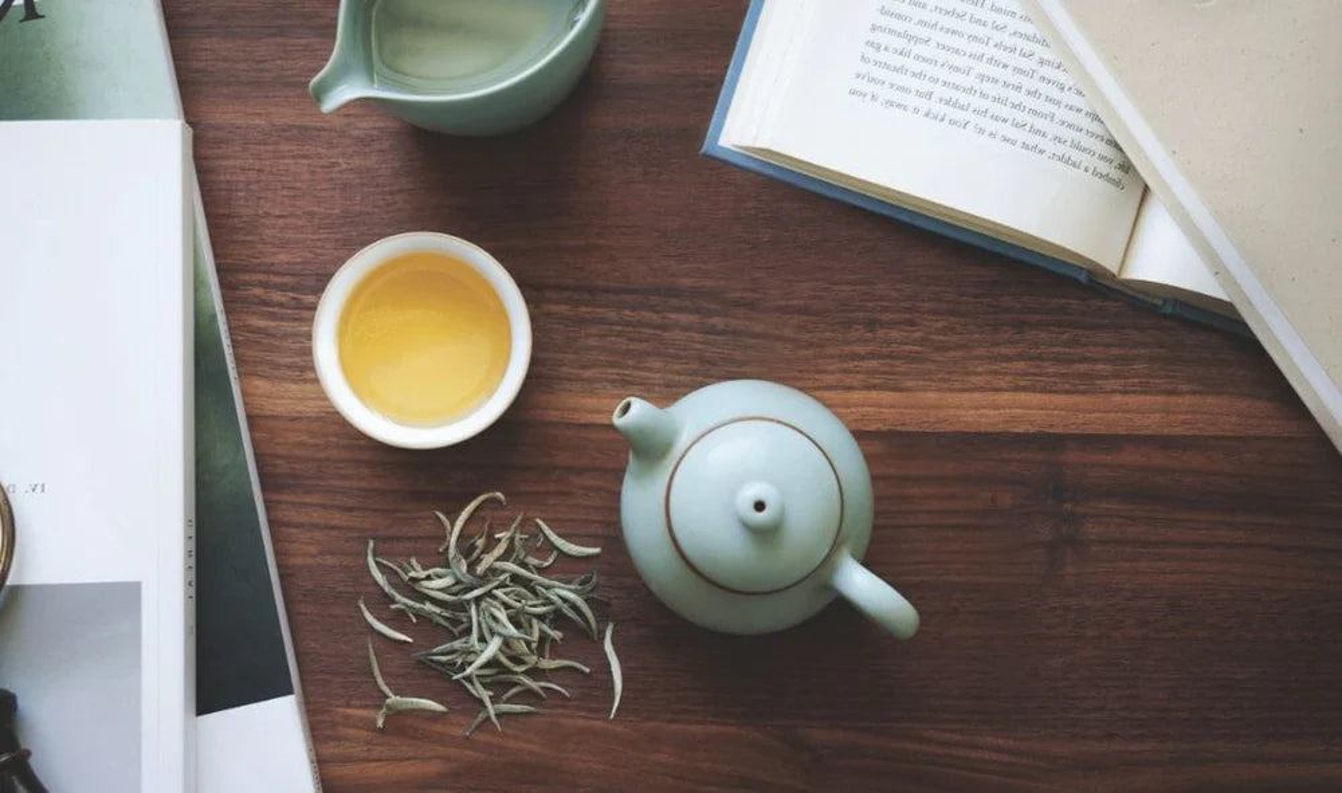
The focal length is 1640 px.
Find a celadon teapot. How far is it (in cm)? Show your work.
Location: (752, 509)
Edges: (617, 407), (913, 632)
Apparent size = √((913 - 617)² + (632 - 407)²) = 372 px
True size ≈ 13.0 cm
Depth = focal length · true size / apparent size = 1640 · 13.0 / 372 = 57.3 cm
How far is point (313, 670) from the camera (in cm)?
64.4
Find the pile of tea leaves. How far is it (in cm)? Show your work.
Location: (493, 616)
Edges: (358, 605), (613, 627)
Apparent size = √((613 - 358)² + (627 - 605)²) = 256 px
True size ≈ 10.0 cm
Depth = focal length · true size / apparent size = 1640 · 10.0 / 256 = 64.1 cm
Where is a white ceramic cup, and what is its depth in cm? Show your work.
Location: (337, 371)
Edges: (313, 349), (530, 333)
Apparent size = √((530 - 313)² + (349 - 333)²) = 218 px
True size ≈ 8.3 cm
Depth = focal length · true size / apparent size = 1640 · 8.3 / 218 = 62.4 cm
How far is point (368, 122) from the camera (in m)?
0.65
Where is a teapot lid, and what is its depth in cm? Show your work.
Location: (754, 506)
Edges: (667, 519), (842, 491)
Apparent size = √((842 - 667)² + (519 - 491)²) = 177 px
True size ≈ 6.1 cm
Depth = focal length · true size / apparent size = 1640 · 6.1 / 177 = 56.5 cm
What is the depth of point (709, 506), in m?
0.57
